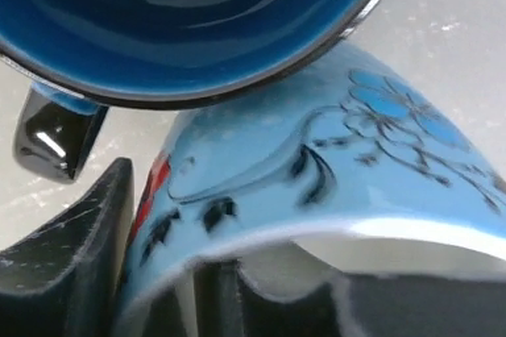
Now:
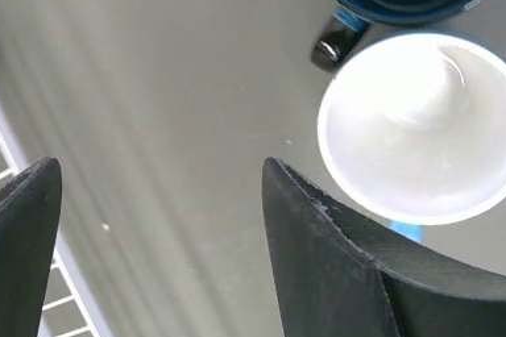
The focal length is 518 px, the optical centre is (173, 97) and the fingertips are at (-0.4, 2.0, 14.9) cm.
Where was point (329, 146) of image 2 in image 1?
out of view
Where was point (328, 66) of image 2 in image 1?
[54, 174]
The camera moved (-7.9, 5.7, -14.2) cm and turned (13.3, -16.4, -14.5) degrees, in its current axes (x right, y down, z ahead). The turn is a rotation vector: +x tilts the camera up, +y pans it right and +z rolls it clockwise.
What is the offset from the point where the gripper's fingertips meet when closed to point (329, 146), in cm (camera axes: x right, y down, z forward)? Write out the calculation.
In image 1: out of view, so can't triangulate
Depth ≈ 22.4 cm
Right of the camera = (x - centre x) * depth / focal length = (329 - 173) * 22.4 / 518 = 6.7 cm
Down from the camera = (y - centre y) * depth / focal length = (146 - 97) * 22.4 / 518 = 2.1 cm
From the fingertips = (right, down, depth) - fingertips = (6.7, 2.1, 22.4) - (-0.4, 2.0, 14.9) = (7.1, 0.1, 7.5) cm
Would closing now pinch that exact spot? no
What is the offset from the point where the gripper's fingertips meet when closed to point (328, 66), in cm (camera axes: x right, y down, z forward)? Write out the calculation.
In image 1: (54, 174)
Lens distortion: small
Without the rotation = (54, 174) rotated by (-13.3, 16.4, 14.5) degrees = (170, 284)
Shift in y = 284 - 66 = 218 px
Pixels from centre = 284 - 97 = 187 px
Depth = (focal length * move down - pixels from centre * move ahead) / shift = (518 * 5.7 - 187 * (-14.2)) / 218 = (2952.6 - (-2655.4)) / 218 = 5608 / 218 = 25.7 cm
Right of the camera = (x - centre x) * depth / focal length = (328 - 173) * 25.7 / 518 = 7.7 cm
Down from the camera = (y - centre y) * depth / focal length = (66 - 97) * 25.7 / 518 = -1.5 cm
From the fingertips = (right, down, depth) - fingertips = (7.7, -1.5, 25.7) - (-0.4, 2.0, 14.9) = (8.1, -3.5, 10.8) cm
Would closing now pinch that exact spot? no
